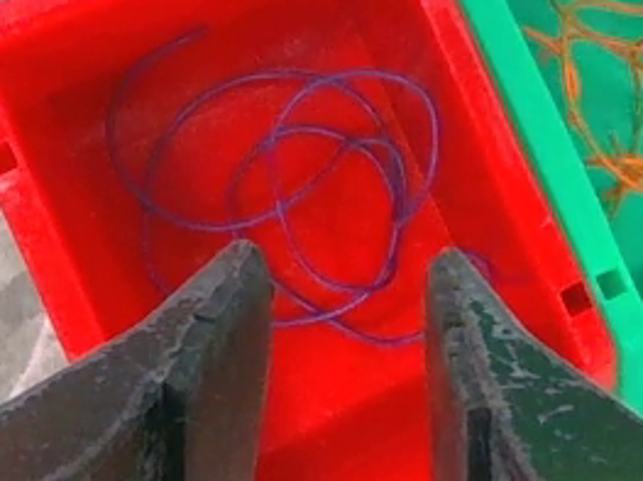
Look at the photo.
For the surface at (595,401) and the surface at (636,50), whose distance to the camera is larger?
The surface at (636,50).

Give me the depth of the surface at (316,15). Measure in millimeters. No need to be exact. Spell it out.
Three hundred twenty-nine millimetres.

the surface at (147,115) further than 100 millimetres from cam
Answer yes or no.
Yes.

